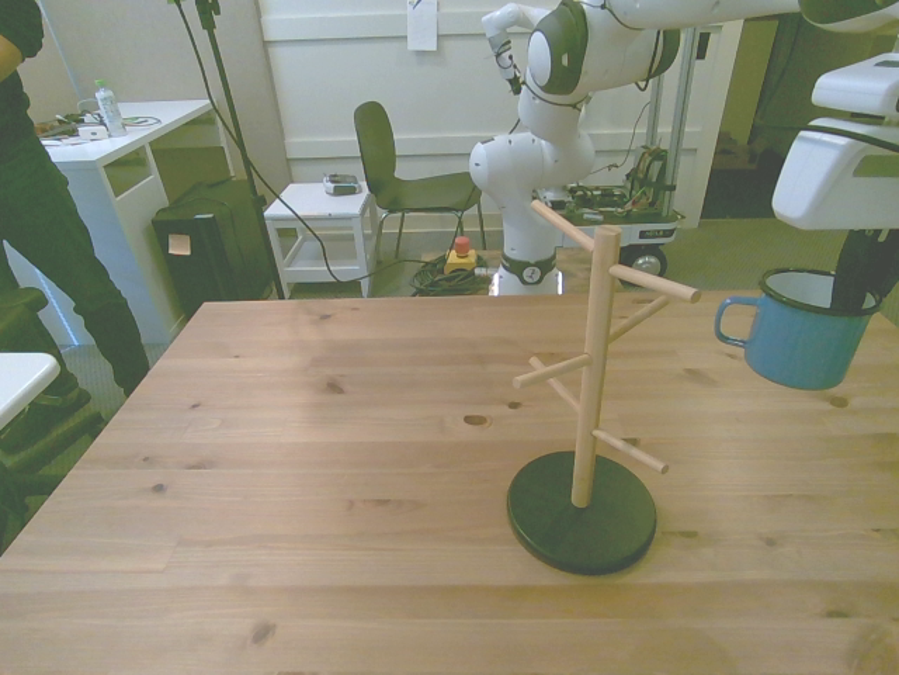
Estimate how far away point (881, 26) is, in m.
0.42
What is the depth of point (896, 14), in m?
0.38
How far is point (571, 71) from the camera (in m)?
0.73
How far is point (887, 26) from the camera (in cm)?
42.2
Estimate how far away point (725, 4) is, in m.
0.57
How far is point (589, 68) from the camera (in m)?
0.73
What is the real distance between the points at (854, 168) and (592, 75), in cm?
44.0
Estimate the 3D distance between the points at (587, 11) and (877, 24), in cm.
36.6
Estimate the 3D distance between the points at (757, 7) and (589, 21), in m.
0.20
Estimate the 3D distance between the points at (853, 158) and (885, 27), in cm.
13.9
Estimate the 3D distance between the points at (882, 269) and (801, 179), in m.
0.12
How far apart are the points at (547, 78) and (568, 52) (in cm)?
4.3
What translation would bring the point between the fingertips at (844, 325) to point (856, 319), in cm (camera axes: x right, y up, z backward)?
-0.2, 0.4, 1.5
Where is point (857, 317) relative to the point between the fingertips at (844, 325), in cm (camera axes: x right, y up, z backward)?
-0.2, 0.7, 1.7
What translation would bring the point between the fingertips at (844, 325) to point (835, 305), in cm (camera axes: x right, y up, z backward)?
-1.2, 1.7, 0.4
